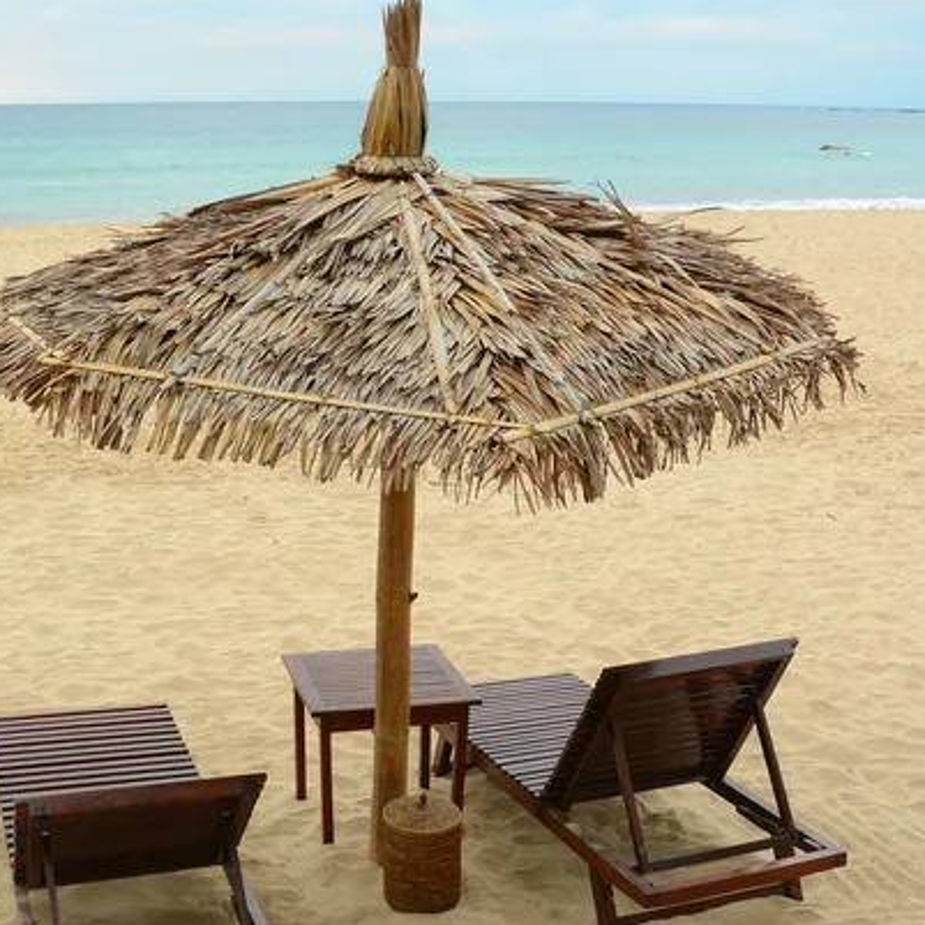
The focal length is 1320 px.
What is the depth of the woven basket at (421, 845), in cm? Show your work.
Endpoints: (422, 790), (422, 914)
Real size ≈ 37.9 cm
Apparent size = 914 − 790 = 124 px
Depth = focal length × real size / apparent size = 1320 × 37.9 / 124 = 403.5 cm
